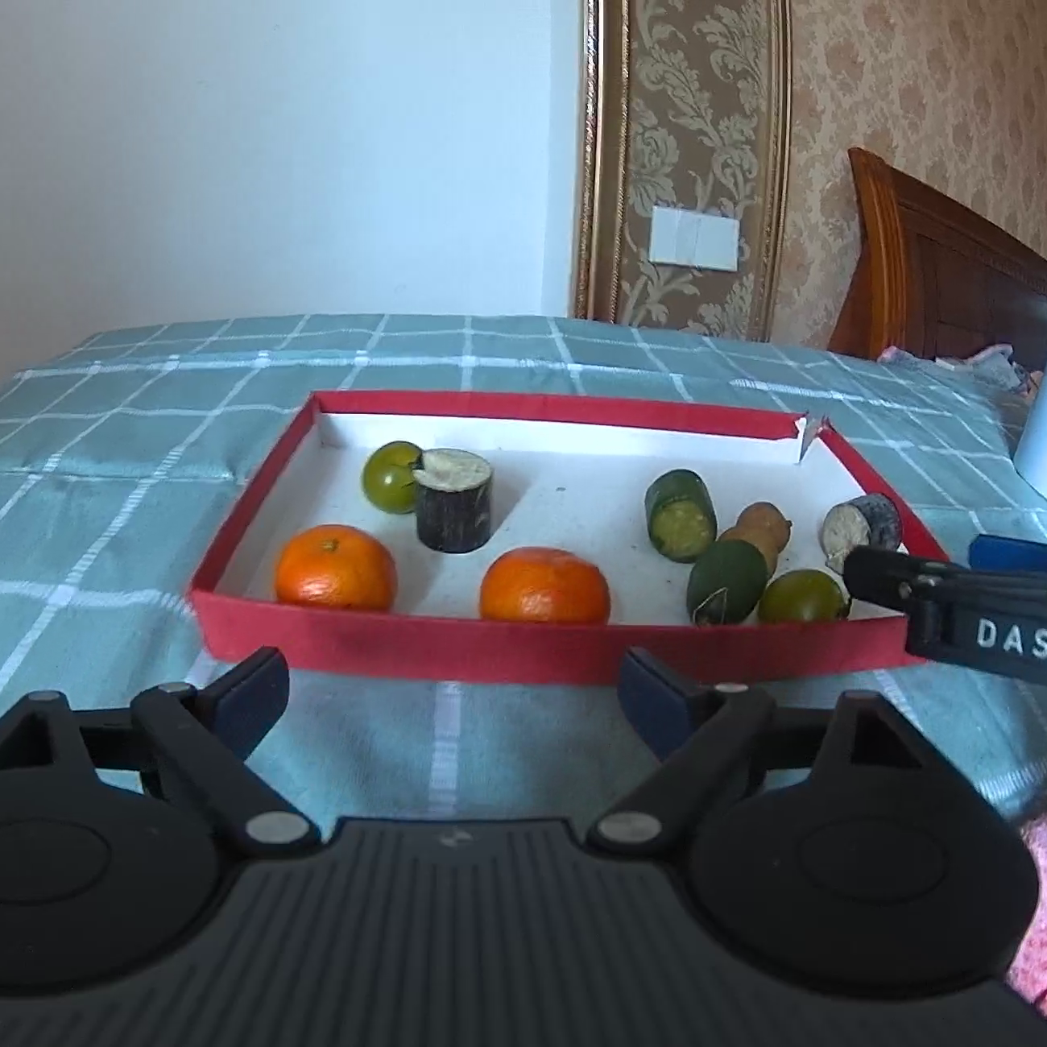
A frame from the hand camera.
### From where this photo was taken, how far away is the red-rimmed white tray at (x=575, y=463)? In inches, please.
Close to 13.0 in.

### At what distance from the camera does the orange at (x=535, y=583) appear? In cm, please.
Roughly 18.8 cm.

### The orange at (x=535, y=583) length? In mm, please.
About 42 mm.

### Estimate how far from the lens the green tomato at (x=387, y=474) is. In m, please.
Approximately 0.264 m.

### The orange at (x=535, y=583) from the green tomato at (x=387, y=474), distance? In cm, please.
Looks like 10.1 cm.

